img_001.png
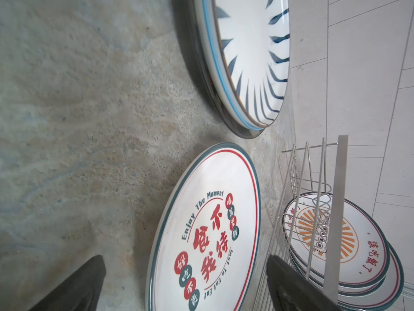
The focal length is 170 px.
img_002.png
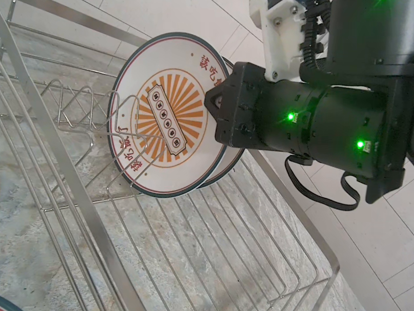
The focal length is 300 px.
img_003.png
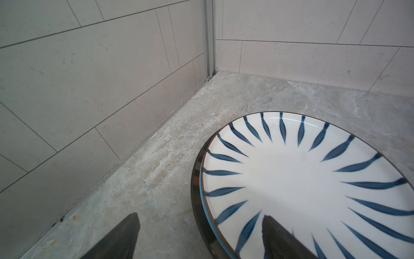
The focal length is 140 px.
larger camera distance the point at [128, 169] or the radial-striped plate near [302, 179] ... point at [128, 169]
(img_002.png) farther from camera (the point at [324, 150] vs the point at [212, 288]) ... point at [212, 288]
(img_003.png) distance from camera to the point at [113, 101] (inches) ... 10
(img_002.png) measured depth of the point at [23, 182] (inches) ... 13
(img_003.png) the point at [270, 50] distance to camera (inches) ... 15
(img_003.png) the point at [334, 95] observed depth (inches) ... 12
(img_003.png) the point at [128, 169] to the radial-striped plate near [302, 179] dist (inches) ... 9
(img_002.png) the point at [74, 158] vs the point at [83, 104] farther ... point at [83, 104]
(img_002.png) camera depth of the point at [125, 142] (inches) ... 15
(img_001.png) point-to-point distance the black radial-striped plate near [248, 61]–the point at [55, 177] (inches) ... 8
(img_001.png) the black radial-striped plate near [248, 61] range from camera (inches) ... 8
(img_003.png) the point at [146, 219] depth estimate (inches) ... 7
